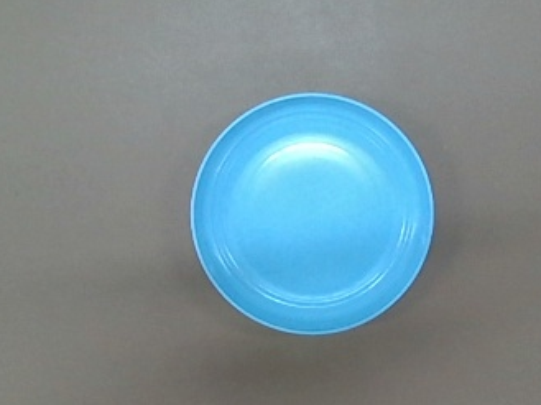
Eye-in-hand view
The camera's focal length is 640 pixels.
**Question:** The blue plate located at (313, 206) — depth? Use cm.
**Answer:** 53.5 cm

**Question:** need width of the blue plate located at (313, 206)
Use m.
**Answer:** 0.197 m

